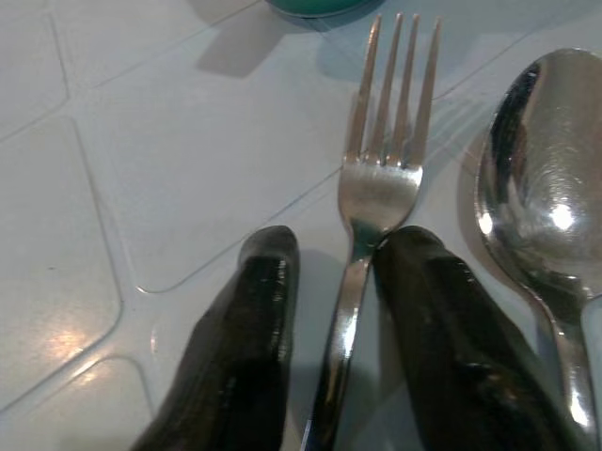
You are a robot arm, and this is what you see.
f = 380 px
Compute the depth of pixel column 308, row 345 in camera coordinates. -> Around 9.0 centimeters.
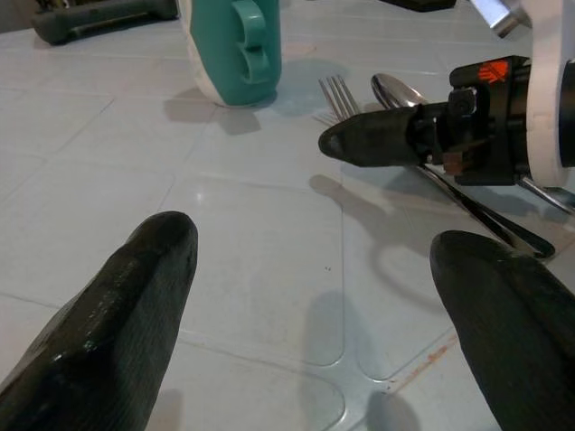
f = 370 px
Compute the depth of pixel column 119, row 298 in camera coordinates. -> Around 6.2 centimeters.
